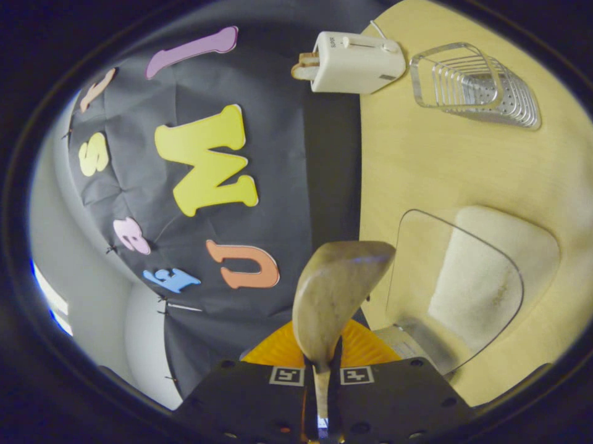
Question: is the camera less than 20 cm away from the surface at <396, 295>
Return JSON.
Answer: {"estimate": false}

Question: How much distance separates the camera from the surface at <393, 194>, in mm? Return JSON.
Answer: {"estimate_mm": 464}

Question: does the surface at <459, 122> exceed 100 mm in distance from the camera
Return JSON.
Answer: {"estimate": true}

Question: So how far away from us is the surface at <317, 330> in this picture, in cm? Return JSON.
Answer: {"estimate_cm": 8}

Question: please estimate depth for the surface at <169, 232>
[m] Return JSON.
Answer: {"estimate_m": 0.72}

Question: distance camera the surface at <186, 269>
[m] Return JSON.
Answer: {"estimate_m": 0.85}

